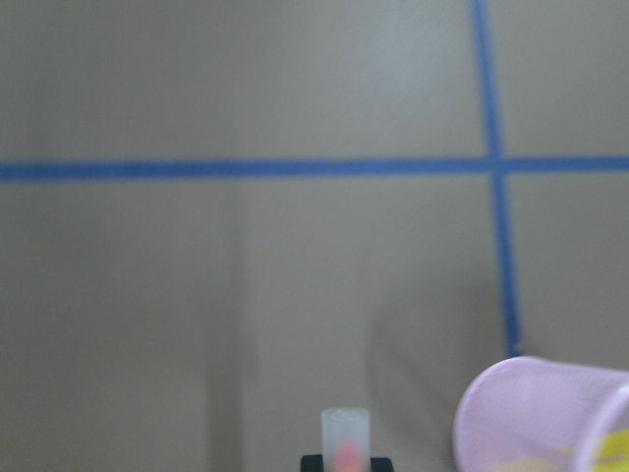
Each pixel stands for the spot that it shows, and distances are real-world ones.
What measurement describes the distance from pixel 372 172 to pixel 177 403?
154 mm

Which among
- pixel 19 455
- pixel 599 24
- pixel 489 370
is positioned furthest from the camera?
pixel 599 24

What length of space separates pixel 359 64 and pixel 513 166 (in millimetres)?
105

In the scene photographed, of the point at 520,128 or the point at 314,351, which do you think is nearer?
the point at 314,351

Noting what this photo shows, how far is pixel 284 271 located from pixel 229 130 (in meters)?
0.080

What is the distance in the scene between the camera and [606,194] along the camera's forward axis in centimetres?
26.4

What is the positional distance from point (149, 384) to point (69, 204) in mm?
98

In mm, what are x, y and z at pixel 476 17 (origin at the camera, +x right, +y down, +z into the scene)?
(96, -131, 269)

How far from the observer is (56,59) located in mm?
235

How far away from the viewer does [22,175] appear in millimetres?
226

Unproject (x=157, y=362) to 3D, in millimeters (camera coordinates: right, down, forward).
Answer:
(-76, 60, 222)

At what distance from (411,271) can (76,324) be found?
170 millimetres

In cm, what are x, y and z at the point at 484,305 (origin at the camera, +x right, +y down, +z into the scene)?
(9.2, 3.7, 24.8)

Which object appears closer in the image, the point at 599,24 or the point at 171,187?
the point at 171,187

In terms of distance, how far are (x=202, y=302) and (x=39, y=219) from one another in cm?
9.0

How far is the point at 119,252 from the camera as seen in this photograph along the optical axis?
22.7cm

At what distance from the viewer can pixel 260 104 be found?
24.5cm

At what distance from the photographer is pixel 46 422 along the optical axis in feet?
0.697

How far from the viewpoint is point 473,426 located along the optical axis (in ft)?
0.791

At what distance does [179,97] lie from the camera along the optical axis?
0.241m

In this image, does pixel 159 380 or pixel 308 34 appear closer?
pixel 159 380

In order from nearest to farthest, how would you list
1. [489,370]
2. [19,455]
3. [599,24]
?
[19,455] < [489,370] < [599,24]

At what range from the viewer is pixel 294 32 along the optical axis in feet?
0.830
